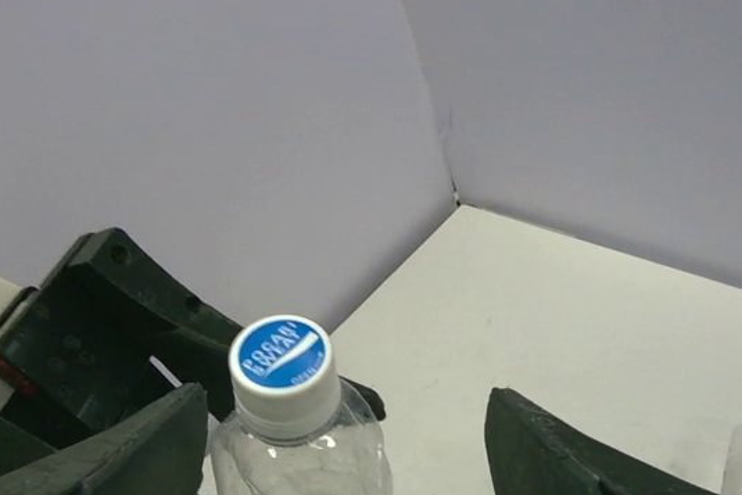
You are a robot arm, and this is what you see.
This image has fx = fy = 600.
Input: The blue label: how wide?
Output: Approx. 2.3 centimeters
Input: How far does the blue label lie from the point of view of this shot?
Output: Approx. 17.0 centimeters
